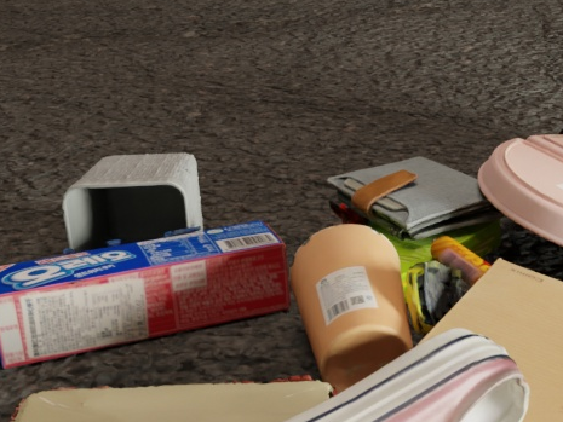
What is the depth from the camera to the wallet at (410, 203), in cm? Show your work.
Edges: (327, 179), (495, 214)
Actual size across the line of sight ≈ 14.1 cm
Apparent size = sqrt((495 - 327)^2 + (214 - 179)^2) = 172 px
Focal length ≈ 1110 px
Distance = focal length * actual size / apparent size = 1110 * 14.1 / 172 = 91.0 cm
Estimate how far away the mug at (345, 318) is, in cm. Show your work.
Edges: (326, 227), (375, 371)
Actual size across the line of sight ≈ 9.9 cm
Apparent size = sqrt((375 - 326)^2 + (371 - 227)^2) = 152 px
Distance = focal length * actual size / apparent size = 1110 * 9.9 / 152 = 72.3 cm
